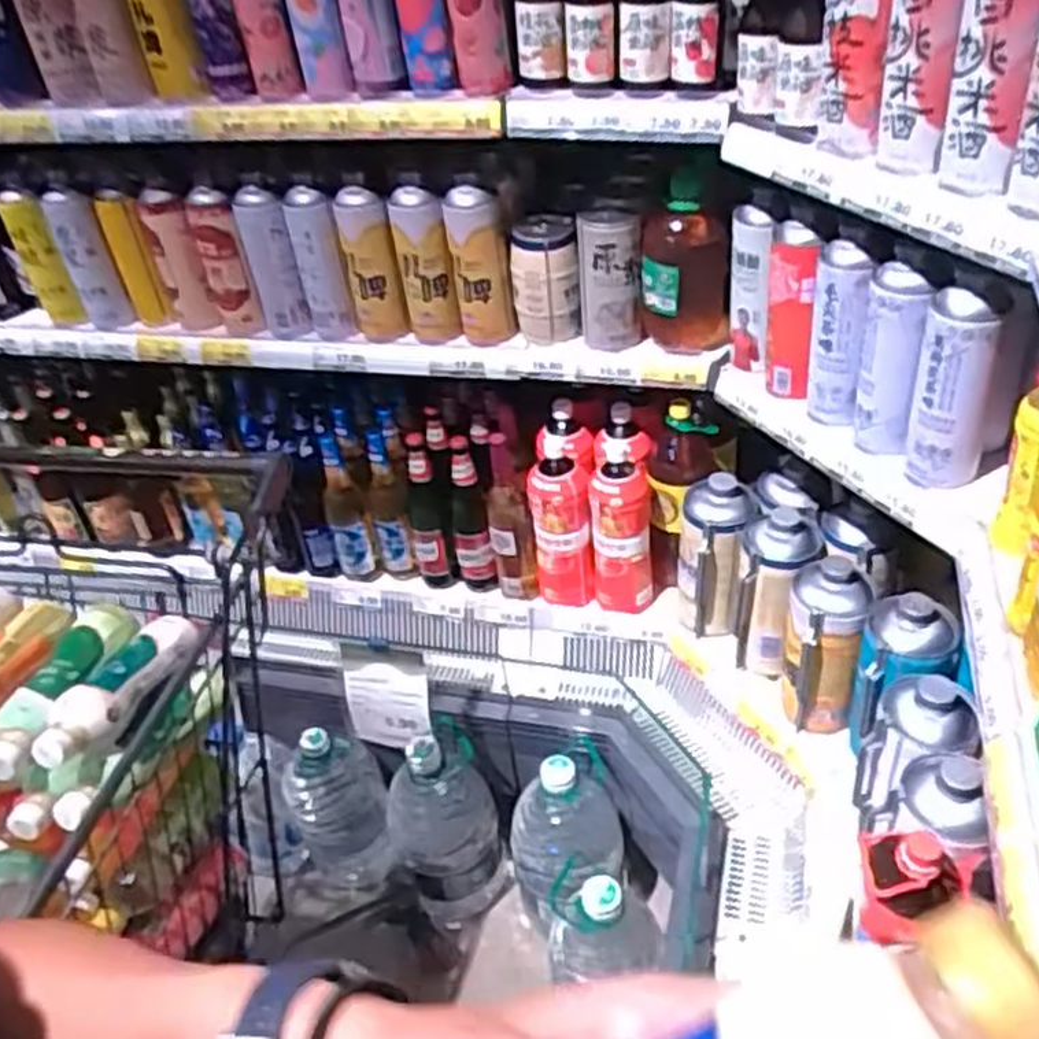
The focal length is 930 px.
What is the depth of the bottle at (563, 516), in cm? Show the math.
Opposite edges: (551, 444), (570, 606)
Actual size ≈ 26.4 cm
Apparent size = √((570 − 551)² + (606 − 444)²) = 163 px
Depth = focal length × actual size ÷ apparent size = 930 × 26.4 ÷ 163 = 150.6 cm
